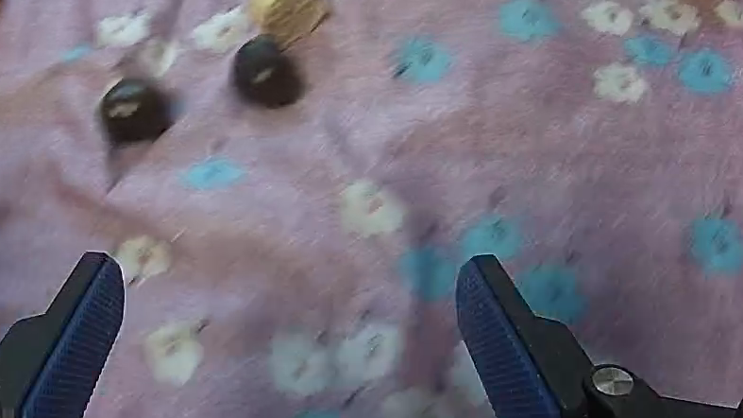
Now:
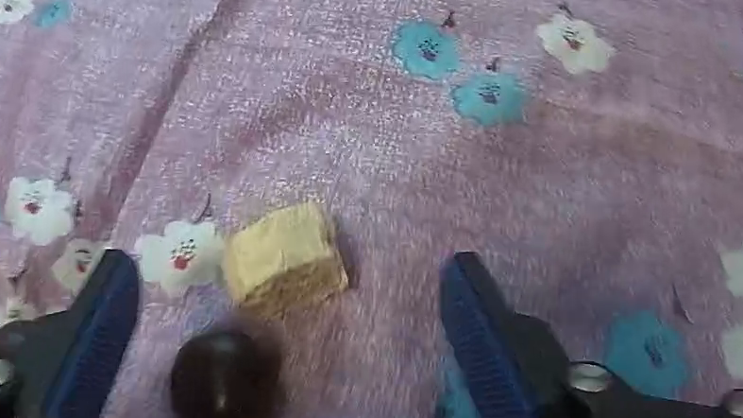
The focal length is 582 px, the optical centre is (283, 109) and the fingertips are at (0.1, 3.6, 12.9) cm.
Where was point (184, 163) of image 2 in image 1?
out of view
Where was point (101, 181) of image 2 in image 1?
[162, 7]
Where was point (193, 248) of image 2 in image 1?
[228, 24]
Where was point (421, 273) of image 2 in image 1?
[371, 2]
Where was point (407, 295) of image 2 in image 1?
[365, 13]
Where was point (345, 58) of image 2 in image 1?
out of view
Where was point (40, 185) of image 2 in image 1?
[121, 19]
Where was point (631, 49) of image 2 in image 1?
out of view
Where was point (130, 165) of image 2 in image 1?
out of view
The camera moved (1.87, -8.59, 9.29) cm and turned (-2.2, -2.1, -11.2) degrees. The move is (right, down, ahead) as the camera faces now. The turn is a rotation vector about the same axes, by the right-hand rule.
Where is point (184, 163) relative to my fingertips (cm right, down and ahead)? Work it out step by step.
Match in image 1: out of view, so can't triangulate
Estimated depth ≈ 16.8 cm
Right of the camera = (x − centre x) × depth / focal length = (184 − 283) × 16.8 / 582 = -2.9 cm
Down from the camera = (y − centre y) × depth / focal length = (163 − 109) × 16.8 / 582 = 1.6 cm
Offset = (right, down, depth) − fingertips = (-2.9, 1.6, 16.8) − (0.1, 3.6, 12.9) = (-3.0, -2.0, 3.9) cm
Between the fingers? no
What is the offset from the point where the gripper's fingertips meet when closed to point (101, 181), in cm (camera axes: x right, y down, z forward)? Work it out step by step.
Match in image 1: (162, 7)
Lens distortion: small
With the camera's turn undone = (162, 7) rotated by (2.2, 2.1, 11.2) degrees = (207, -35)
Parallax in y = -35 − 181 = -216 px
Pixels from centre = -35 − 109 = -144 px
Depth = (focal length × move down − pixels from centre × move ahead) / parallax = (582 × (-8.59) − (-144) × 9.29) / (-216) = (-4999.38 − (-1337.76)) / (-216) = -3661.62 / (-216) = 17.0 cm
Right of the camera ≈ -5.5 cm
Down from the camera ≈ 2.2 cm
Offset = (right, down, depth) − fingertips = (-5.5, 2.2, 17.0) − (0.1, 3.6, 12.9) = (-5.6, -1.4, 4.1) cm
Between the fingers? no
